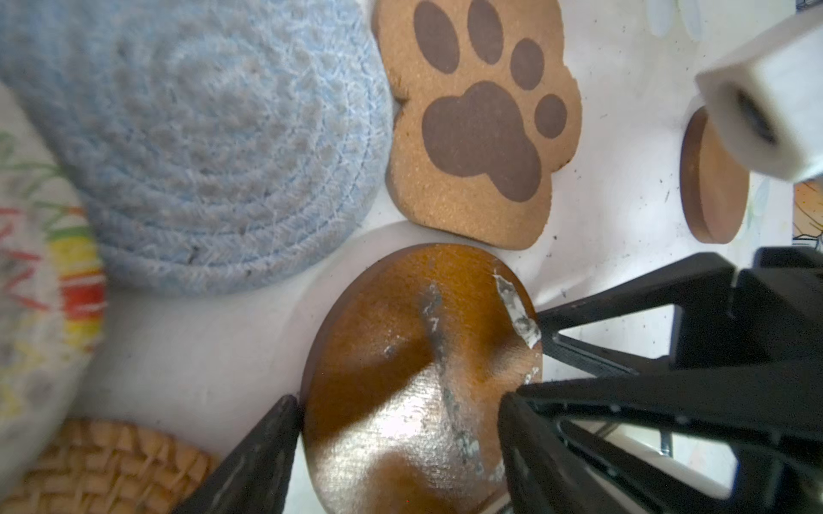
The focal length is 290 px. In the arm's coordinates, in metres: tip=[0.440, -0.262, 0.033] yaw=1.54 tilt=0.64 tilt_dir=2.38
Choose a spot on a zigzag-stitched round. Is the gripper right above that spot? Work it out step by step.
Zigzag-stitched round: pixel (209, 113)
Going straight down, the gripper lands at: (390, 405)
Offset right in the picture ~ -0.053 m
Offset up in the picture ~ 0.085 m
Picture right, in the arm's axes = (cos(yaw), sin(yaw)) = (cos(1.54), sin(1.54)) = (0.031, 1.000)
Picture up, in the arm's axes = (-sin(yaw), cos(yaw)) = (-1.000, 0.031)
Move = offset right * picture right + offset up * picture up = -0.053 * (0.031, 1.000) + 0.085 * (-1.000, 0.031) = (-0.087, -0.050) m
New position = tip + move = (0.440, -0.262) + (-0.087, -0.050) = (0.353, -0.312) m
Distance to move = sqrt((-0.087)**2 + (-0.050)**2) = 0.100 m
Lined up (within 0.02 m)? 0.100 >= 0.02, so no
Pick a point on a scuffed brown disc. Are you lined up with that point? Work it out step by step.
Scuffed brown disc: pixel (418, 357)
Going straight down, the gripper lands at: (390, 405)
Offset right in the picture ~ 0.012 m
Offset up in the picture ~ 0.013 m
Picture right, in the arm's axes = (cos(yaw), sin(yaw)) = (cos(1.54), sin(1.54)) = (0.031, 1.000)
Picture up, in the arm's axes = (-sin(yaw), cos(yaw)) = (-1.000, 0.031)
Move = offset right * picture right + offset up * picture up = 0.012 * (0.031, 1.000) + 0.013 * (-1.000, 0.031) = (-0.013, 0.012) m
New position = tip + move = (0.440, -0.262) + (-0.013, 0.012) = (0.427, -0.250) m
Distance to move = sqrt((-0.013)**2 + 0.012**2) = 0.018 m
Lined up (within 0.02 m)? 0.018 < 0.02, so yes
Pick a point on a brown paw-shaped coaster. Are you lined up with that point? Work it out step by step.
Brown paw-shaped coaster: pixel (487, 129)
Going straight down, the gripper lands at: (390, 405)
Offset right in the picture ~ 0.049 m
Offset up in the picture ~ 0.099 m
Picture right, in the arm's axes = (cos(yaw), sin(yaw)) = (cos(1.54), sin(1.54)) = (0.031, 1.000)
Picture up, in the arm's axes = (-sin(yaw), cos(yaw)) = (-1.000, 0.031)
Move = offset right * picture right + offset up * picture up = 0.049 * (0.031, 1.000) + 0.099 * (-1.000, 0.031) = (-0.097, 0.052) m
New position = tip + move = (0.440, -0.262) + (-0.097, 0.052) = (0.343, -0.210) m
Distance to move = sqrt((-0.097)**2 + 0.052**2) = 0.110 m
Lined up (within 0.02 m)? 0.110 >= 0.02, so no
